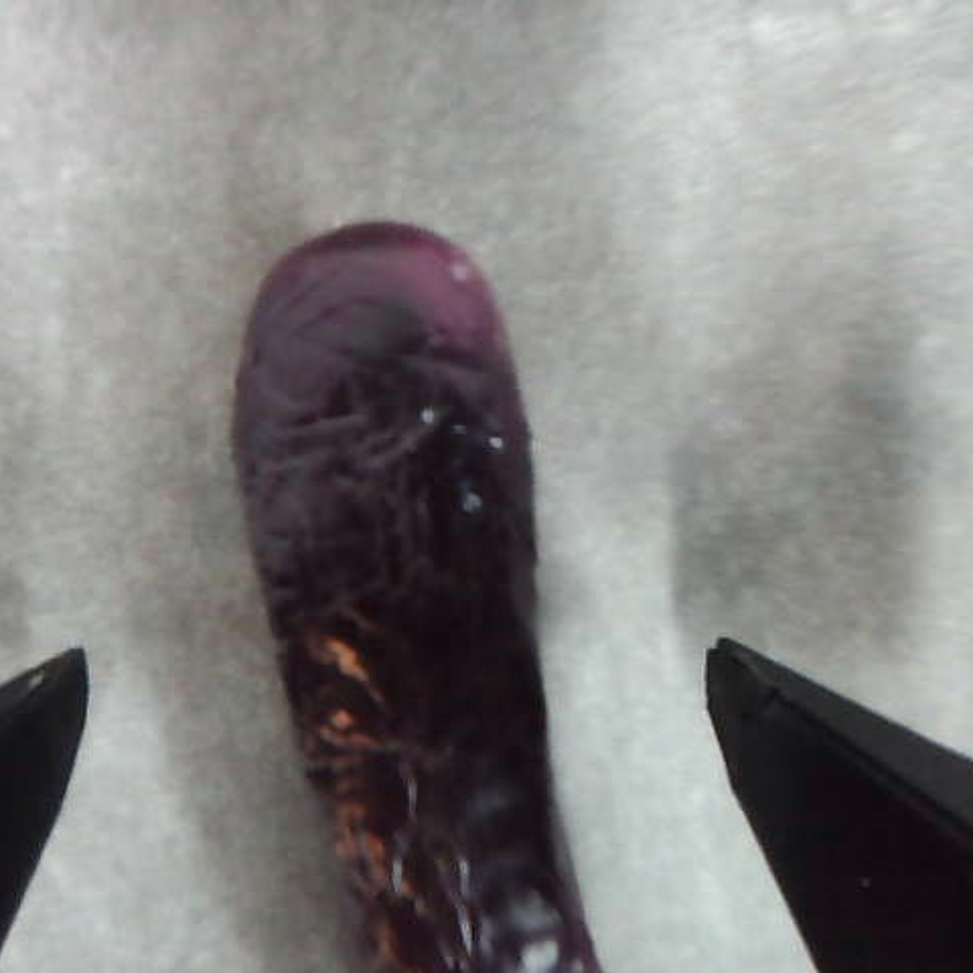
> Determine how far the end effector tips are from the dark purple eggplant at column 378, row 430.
39 mm, roughly.
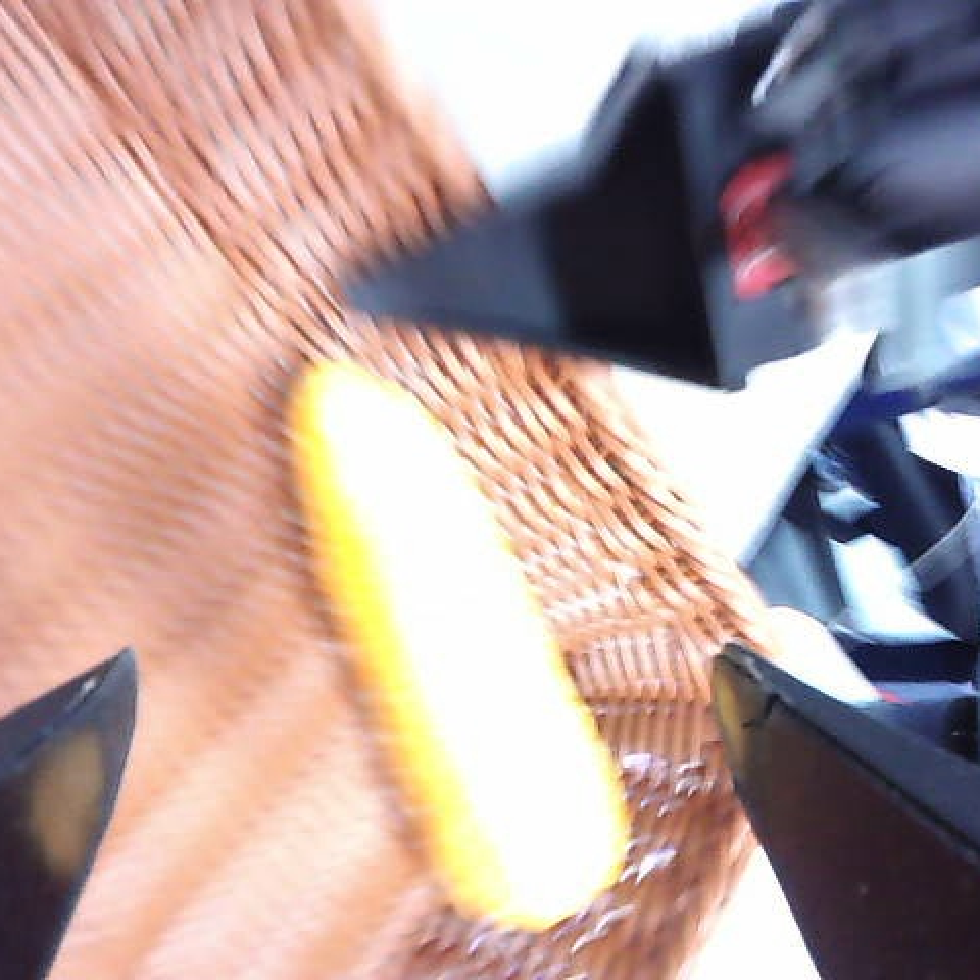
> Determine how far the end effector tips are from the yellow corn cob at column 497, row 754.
125 mm, roughly.
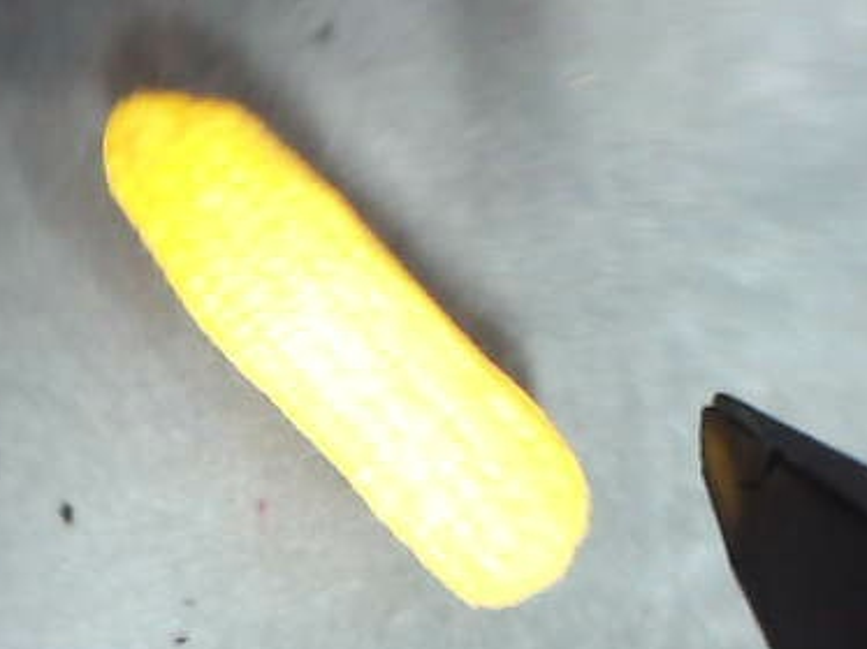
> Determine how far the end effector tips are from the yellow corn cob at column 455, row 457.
82 mm, roughly.
